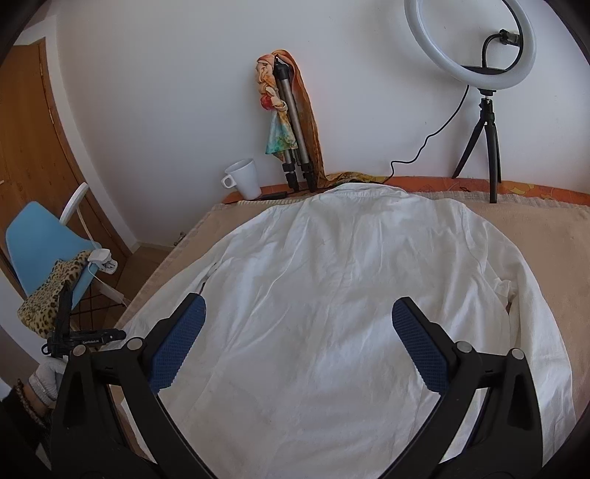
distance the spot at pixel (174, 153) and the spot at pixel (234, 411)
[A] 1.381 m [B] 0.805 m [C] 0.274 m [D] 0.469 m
B
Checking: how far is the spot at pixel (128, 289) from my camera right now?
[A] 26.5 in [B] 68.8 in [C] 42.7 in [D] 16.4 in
C
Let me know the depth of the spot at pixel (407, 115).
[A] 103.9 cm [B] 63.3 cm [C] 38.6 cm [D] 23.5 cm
C
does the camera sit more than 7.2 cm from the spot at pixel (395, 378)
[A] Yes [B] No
A
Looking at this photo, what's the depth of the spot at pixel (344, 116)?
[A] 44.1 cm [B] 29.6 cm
A
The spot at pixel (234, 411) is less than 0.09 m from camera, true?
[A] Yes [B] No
B
